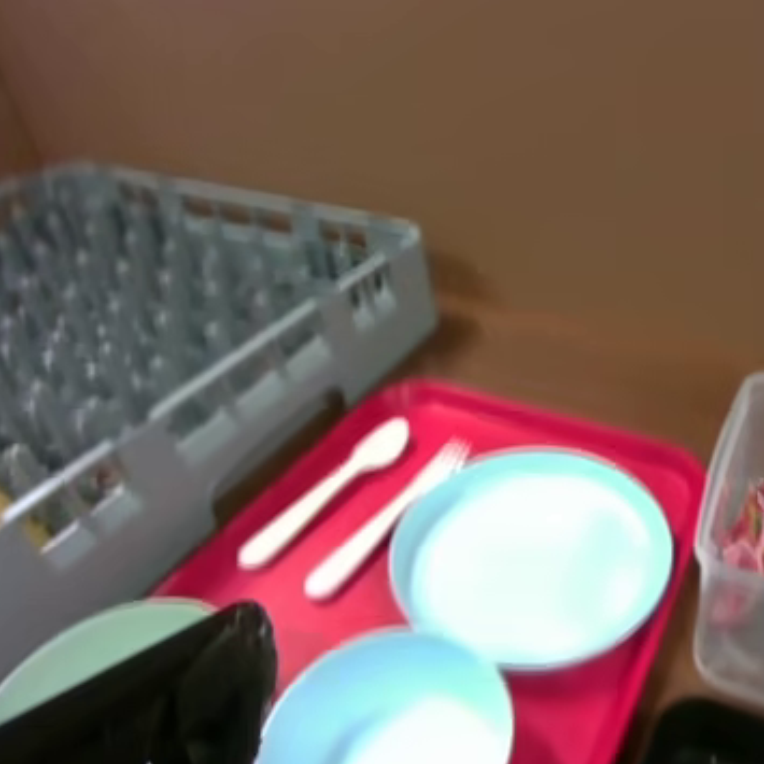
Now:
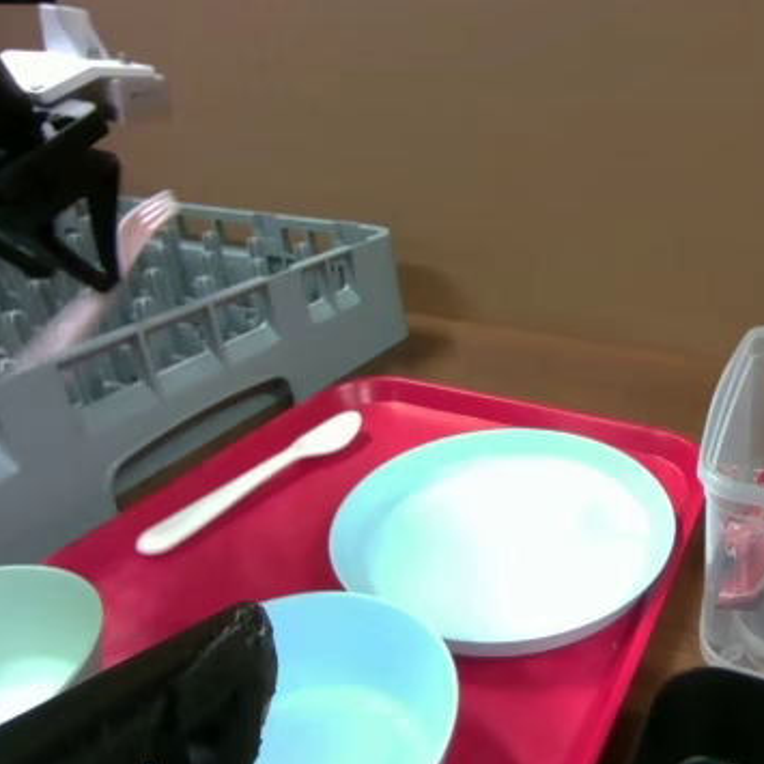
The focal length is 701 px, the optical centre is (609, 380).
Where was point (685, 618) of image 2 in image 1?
[684, 630]
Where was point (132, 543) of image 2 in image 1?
[234, 557]
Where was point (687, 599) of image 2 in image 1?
[686, 613]
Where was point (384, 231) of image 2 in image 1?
[414, 232]
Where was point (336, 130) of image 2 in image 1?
[364, 125]
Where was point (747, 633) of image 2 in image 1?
[732, 648]
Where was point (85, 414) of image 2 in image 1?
[185, 450]
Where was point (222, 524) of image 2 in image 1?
[303, 536]
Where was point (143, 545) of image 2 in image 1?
[243, 559]
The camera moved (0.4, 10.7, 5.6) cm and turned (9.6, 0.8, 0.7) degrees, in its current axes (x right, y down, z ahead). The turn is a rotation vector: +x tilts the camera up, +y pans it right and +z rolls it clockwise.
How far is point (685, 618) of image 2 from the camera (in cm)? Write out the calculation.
Match in image 1: (684, 630)
Lens distortion: small
Corrected for the turn = (684, 630) rotated by (-9.6, -0.8, -0.7) degrees = (684, 771)
Disparity in y = 771 - 618 = 153 px
Pixels from centre = 771 - 380 = 391 px
Depth = (focal length * move down - pixels from centre * move ahead) / disparity = (701 * 10.7 - 391 * 5.6) / 153 = (7500.7 - 2189.6) / 153 = 5311.1 / 153 = 34.7 cm
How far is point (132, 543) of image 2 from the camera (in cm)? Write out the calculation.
Match in image 1: (234, 557)
Lens distortion: small
Corrected for the turn = (234, 557) rotated by (-9.6, -0.8, -0.7) degrees = (201, 696)
Disparity in y = 696 - 543 = 153 px
Pixels from centre = 696 - 380 = 316 px
Depth = (focal length * move down - pixels from centre * move ahead) / disparity = (701 * 10.7 - 316 * 5.6) / 153 = (7500.7 - 1769.6) / 153 = 5731.1 / 153 = 37.5 cm
